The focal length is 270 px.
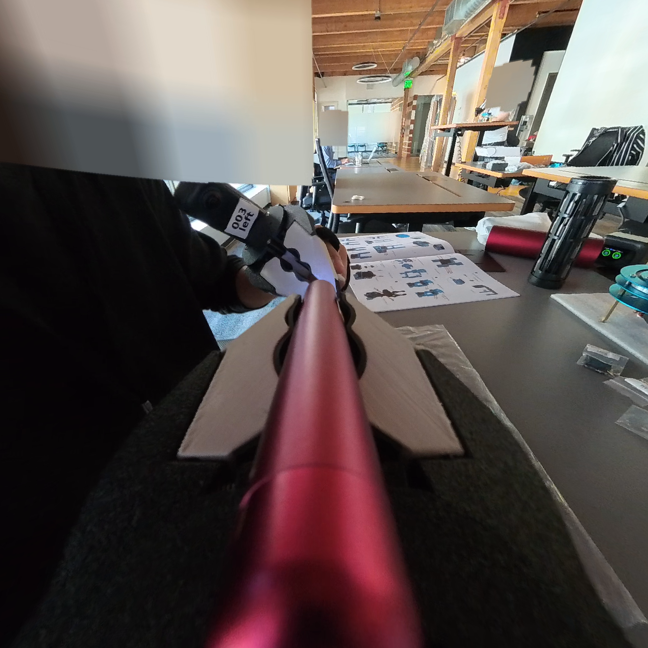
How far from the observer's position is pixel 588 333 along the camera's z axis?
0.391 m

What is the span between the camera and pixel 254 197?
12.691ft

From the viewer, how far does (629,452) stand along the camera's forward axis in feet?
0.810

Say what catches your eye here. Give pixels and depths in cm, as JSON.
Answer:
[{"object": "teal disc assembly", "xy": [631, 284], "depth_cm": 37.0}, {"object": "black perforated cylinder", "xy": [568, 235], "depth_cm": 45.5}, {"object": "dark table", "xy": [508, 343], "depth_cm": 37.8}, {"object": "open instruction booklet", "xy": [421, 270], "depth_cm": 58.3}, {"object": "red cylinder", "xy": [519, 242], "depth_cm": 61.3}, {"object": "red electric screwdriver", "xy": [315, 438], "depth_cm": 5.1}]

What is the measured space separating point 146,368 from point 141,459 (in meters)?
0.265

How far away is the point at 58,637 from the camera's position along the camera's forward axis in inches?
1.52

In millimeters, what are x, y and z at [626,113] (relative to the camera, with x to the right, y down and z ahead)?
(4484, -3124, 4029)

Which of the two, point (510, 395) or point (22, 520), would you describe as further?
point (510, 395)

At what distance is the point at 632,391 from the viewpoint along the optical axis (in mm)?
296

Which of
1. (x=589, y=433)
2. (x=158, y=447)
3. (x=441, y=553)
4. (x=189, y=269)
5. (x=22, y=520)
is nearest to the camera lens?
(x=441, y=553)

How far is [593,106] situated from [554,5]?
2.106m

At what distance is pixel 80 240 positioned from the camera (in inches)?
8.99

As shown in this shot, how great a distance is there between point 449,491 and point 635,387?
0.399 metres

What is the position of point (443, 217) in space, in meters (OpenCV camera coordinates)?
(0.521, -0.462, 1.184)

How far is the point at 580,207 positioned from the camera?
16.99 inches

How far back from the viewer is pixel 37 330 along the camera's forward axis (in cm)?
19.2

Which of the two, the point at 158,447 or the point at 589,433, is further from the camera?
the point at 589,433

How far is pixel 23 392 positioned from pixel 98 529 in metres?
0.207
